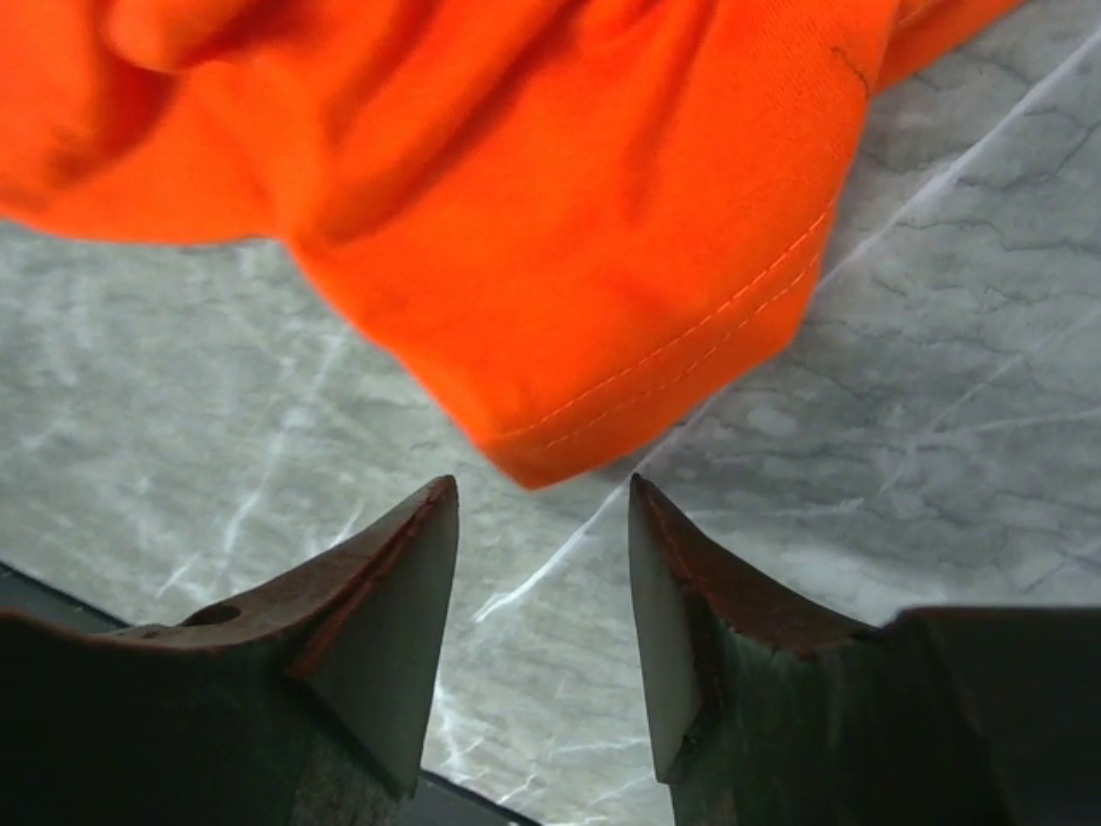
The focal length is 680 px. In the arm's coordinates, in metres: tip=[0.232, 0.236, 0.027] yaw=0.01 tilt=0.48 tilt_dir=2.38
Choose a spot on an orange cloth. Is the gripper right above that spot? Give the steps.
Orange cloth: pixel (568, 202)
Where the gripper would land: (542, 489)
Error right in the picture ≈ 0.008 m
Error up in the picture ≈ 0.064 m
Picture right, in the arm's axes = (cos(yaw), sin(yaw)) = (cos(0.01), sin(0.01)) = (1.000, 0.010)
Picture up, in the arm's axes = (-sin(yaw), cos(yaw)) = (-0.010, 1.000)
Move = error right * picture right + error up * picture up = 0.008 * (1.000, 0.010) + 0.064 * (-0.010, 1.000) = (0.007, 0.064) m
Target = tip + move = (0.232, 0.236) + (0.007, 0.064) = (0.239, 0.300) m
Length of the move = sqrt(0.007^2 + 0.064^2) = 0.064 m
Lined up (within 0.02 m)? 0.064 >= 0.02, so no
